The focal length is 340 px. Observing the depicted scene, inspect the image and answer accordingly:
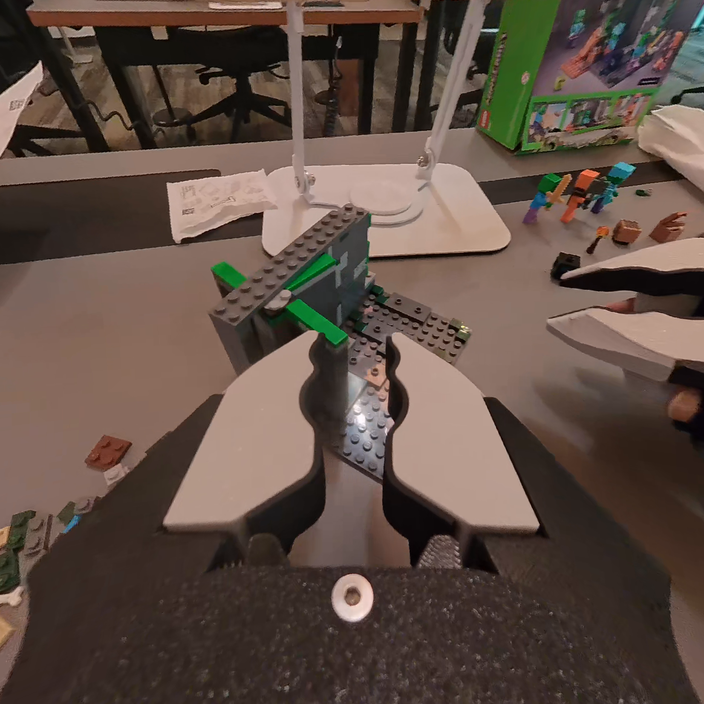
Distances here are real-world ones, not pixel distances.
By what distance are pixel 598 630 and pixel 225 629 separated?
5.3 cm

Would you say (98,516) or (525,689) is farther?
(98,516)

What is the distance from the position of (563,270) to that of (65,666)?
33.4 cm

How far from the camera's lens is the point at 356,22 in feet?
3.889

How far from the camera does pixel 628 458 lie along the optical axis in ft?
0.626

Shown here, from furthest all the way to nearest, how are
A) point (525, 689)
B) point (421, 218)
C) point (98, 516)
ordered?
point (421, 218) > point (98, 516) > point (525, 689)

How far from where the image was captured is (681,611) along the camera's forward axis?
0.481 feet

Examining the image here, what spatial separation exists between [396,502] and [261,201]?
32.8cm

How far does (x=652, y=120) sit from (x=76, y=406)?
2.260 ft

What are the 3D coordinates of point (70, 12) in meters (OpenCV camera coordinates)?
(-0.813, -0.979, 1.040)

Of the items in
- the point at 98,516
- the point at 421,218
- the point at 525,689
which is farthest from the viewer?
the point at 421,218

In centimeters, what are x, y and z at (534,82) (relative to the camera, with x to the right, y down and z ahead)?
(20.0, -29.3, 37.9)

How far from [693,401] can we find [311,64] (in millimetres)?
3925

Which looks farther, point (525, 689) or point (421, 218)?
point (421, 218)

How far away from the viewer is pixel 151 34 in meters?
1.188

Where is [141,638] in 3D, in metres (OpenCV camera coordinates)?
(-0.027, 0.037, 0.044)

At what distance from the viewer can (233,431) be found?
0.081 m

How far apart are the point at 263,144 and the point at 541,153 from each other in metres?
0.352

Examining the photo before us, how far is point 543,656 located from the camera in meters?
0.042

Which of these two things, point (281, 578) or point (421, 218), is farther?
point (421, 218)

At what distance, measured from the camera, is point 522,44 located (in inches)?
15.08

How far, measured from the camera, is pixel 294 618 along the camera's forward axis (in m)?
0.046

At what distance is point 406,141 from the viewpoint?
0.453m
